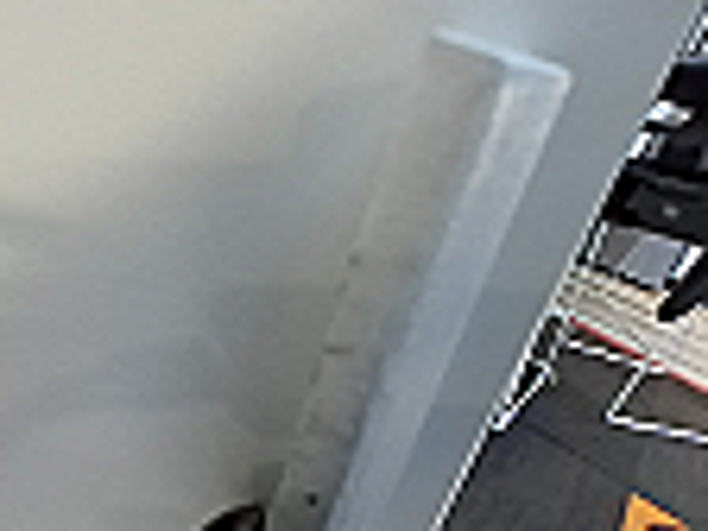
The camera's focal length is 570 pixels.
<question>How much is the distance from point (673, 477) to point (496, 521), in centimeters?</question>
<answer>80.8 cm.</answer>
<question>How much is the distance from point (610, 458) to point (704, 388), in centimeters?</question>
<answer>93.9 cm.</answer>
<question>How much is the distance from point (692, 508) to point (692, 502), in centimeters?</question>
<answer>3.1 cm.</answer>
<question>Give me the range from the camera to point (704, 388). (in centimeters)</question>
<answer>249.7 cm.</answer>
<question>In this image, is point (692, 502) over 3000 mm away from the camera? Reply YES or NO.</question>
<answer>NO.</answer>
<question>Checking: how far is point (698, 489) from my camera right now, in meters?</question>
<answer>1.863 m.</answer>
